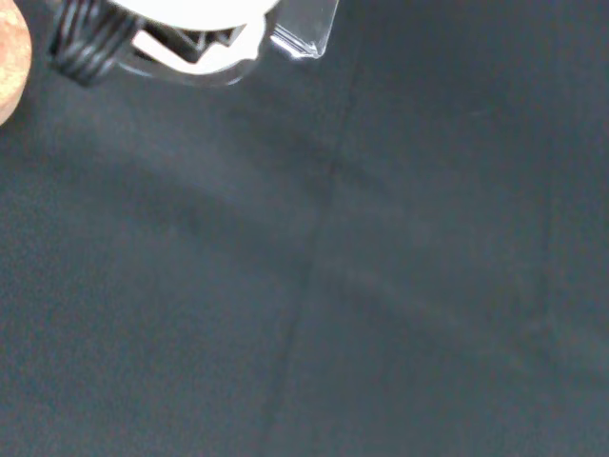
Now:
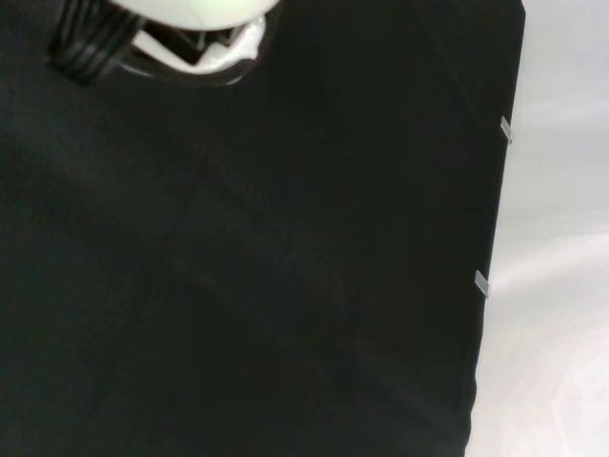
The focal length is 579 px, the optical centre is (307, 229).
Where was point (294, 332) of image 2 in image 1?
[473, 319]
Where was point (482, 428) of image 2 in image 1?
out of view
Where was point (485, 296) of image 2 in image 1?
out of view
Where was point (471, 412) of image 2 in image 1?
out of view
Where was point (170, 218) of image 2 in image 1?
[311, 216]
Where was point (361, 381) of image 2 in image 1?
[567, 366]
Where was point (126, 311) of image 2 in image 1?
[284, 316]
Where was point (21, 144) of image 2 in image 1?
[154, 168]
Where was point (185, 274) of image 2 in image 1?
[337, 271]
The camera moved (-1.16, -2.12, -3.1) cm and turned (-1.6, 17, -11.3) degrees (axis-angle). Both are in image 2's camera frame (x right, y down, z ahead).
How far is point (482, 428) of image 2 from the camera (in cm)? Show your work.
In image 1: out of view, so can't triangulate
Depth ≈ 71.0 cm
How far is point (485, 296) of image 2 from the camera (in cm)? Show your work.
In image 1: out of view, so can't triangulate
Depth ≈ 78.1 cm
